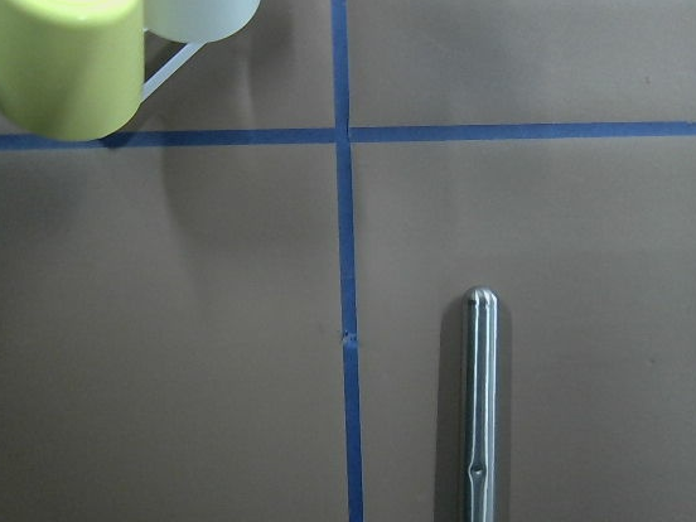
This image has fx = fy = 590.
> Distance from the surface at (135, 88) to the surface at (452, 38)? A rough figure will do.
My estimate is 0.21 m.
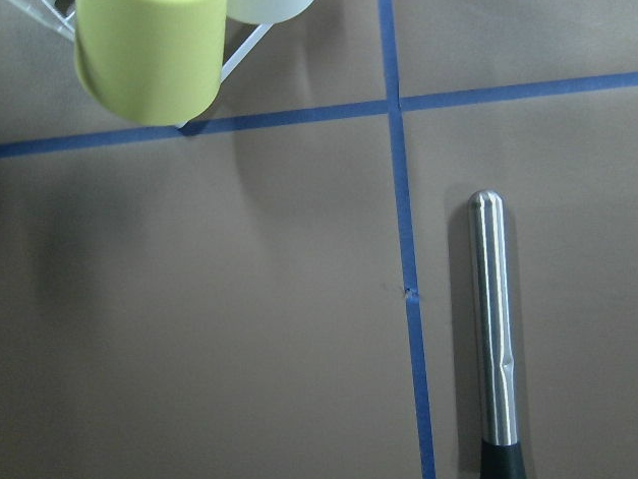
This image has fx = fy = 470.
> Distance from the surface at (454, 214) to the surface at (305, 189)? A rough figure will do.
My estimate is 0.11 m.
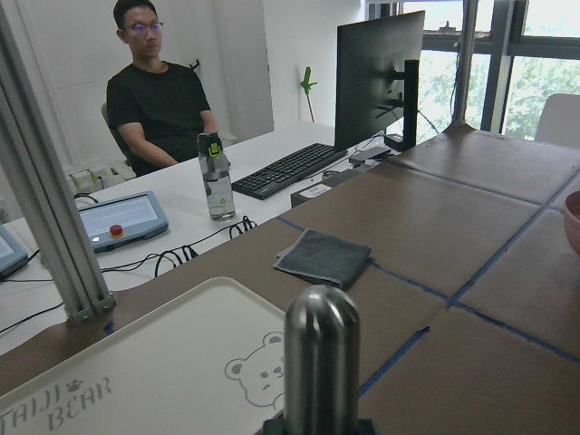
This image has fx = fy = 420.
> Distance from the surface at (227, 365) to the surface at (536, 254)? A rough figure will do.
My estimate is 0.64 m.
